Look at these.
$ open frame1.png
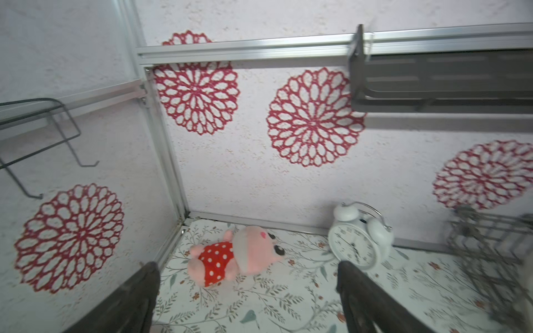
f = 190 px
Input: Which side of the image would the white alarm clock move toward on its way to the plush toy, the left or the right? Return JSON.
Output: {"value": "left"}
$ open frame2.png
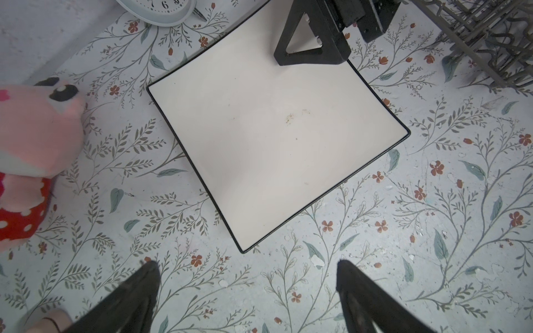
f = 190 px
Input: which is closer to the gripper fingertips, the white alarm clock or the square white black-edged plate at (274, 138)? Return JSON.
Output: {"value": "square white black-edged plate"}
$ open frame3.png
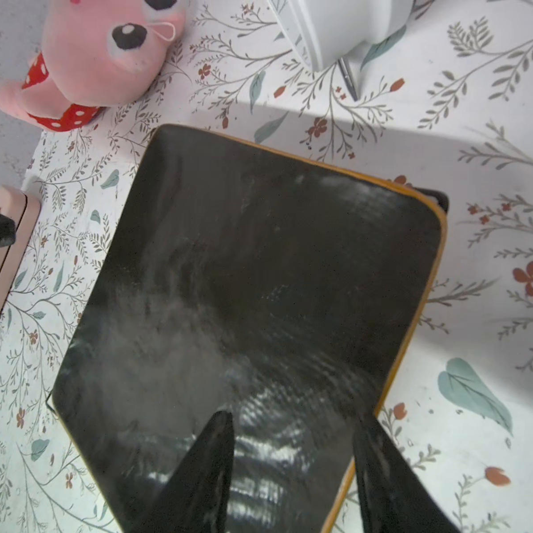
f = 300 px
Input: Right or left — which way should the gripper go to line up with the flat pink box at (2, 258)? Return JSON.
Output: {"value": "left"}
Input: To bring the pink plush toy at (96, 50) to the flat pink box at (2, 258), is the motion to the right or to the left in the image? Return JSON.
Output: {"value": "left"}
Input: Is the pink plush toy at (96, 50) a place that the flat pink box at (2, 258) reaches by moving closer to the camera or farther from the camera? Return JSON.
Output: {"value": "closer"}
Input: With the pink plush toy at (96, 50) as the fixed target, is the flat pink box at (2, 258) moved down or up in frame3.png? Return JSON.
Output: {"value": "up"}
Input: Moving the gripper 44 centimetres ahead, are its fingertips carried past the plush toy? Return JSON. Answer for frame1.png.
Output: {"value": true}
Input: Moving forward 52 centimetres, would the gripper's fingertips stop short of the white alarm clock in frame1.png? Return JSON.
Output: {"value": false}
